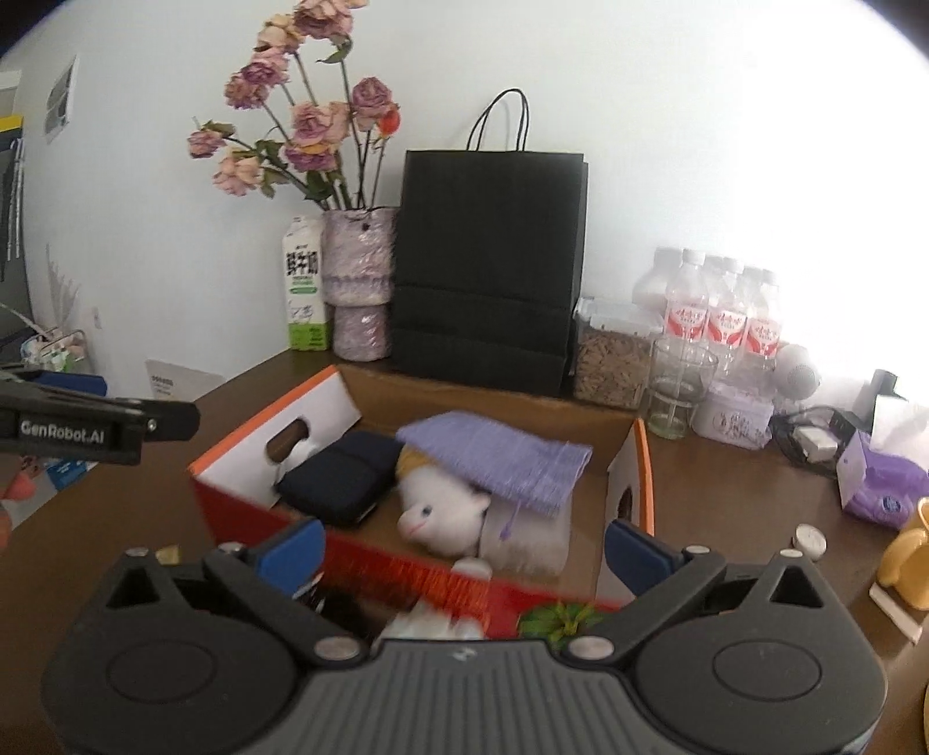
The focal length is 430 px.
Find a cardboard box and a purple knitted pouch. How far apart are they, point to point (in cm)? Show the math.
Cardboard box: pixel (233, 478), depth ≈ 31.7 cm
Purple knitted pouch: pixel (527, 470), depth ≈ 33.7 cm
Offset in the image plane ≈ 24.0 cm
Depth offset = 33.7 − 31.7 = 2.0 cm
Straight-line distance = √(offset in the image plane² + depth offset²) = √(24.0² + 2.0²) = 24.1 cm
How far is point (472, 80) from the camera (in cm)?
51.1
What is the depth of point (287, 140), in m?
0.534
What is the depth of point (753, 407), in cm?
46.6
